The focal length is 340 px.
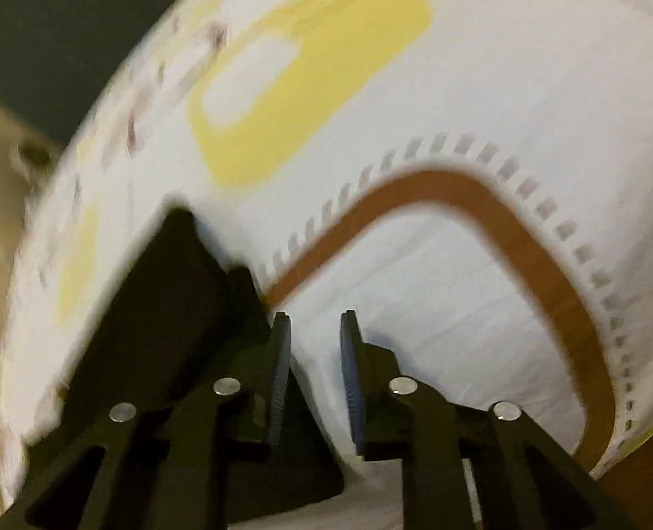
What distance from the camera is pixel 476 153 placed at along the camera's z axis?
13.3cm

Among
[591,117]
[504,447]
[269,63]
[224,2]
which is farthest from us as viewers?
[224,2]

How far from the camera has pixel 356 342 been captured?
10.4 cm

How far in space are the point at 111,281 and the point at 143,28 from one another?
269.3 centimetres

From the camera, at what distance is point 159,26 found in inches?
41.25

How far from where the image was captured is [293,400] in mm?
146

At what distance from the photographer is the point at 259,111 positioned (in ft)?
0.789

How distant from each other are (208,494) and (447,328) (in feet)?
0.331

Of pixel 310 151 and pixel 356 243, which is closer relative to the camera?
pixel 356 243

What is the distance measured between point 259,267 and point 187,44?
0.576m

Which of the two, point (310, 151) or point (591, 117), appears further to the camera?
point (310, 151)

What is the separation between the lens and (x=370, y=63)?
0.619ft

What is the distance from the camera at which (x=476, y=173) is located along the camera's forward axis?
0.131m

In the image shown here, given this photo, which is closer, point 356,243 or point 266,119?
point 356,243

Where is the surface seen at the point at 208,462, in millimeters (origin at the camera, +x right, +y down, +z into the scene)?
(-23, 40, 57)

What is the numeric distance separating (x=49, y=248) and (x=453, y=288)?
92.6 cm

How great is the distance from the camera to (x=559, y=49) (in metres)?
0.117

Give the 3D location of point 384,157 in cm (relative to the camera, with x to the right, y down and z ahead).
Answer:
(2.9, -5.2, 16.0)

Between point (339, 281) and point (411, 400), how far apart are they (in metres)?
0.082

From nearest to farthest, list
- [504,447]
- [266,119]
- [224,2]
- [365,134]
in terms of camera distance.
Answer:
1. [504,447]
2. [365,134]
3. [266,119]
4. [224,2]

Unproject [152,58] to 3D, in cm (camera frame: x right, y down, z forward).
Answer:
(-46.4, -54.4, 70.1)

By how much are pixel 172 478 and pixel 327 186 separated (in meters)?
0.152

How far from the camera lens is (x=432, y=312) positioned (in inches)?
5.02
